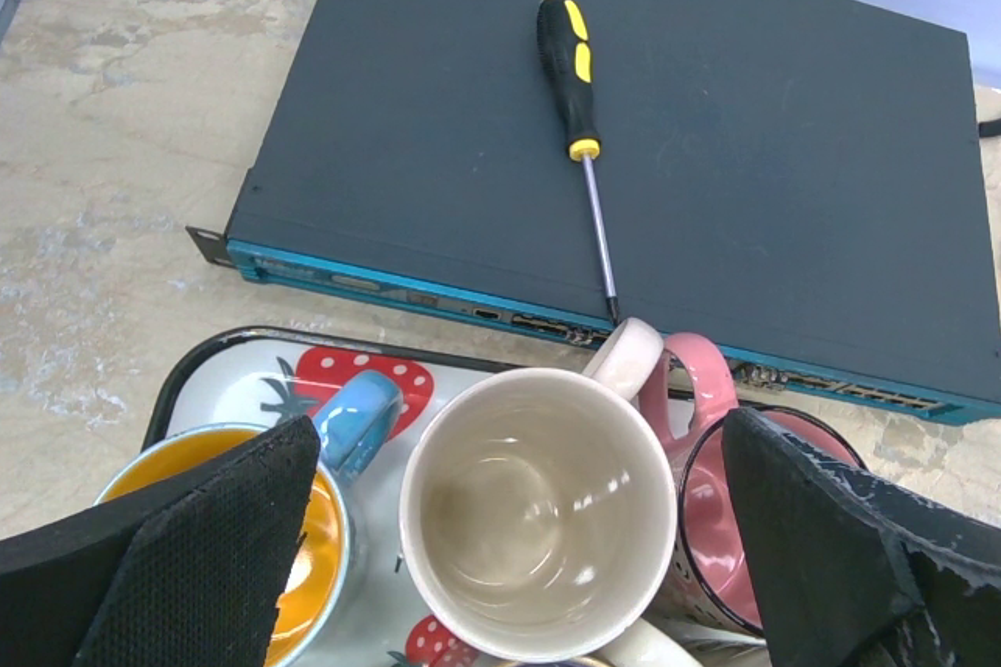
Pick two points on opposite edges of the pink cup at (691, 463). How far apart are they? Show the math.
Real span ≈ 11.3 cm
Endpoints: (678, 333), (709, 626)
Span in the image = √((709 - 678)² + (626 - 333)²) = 295 px
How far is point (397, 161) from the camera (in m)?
0.358
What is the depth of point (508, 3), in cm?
41.0
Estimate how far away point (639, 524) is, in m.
0.236
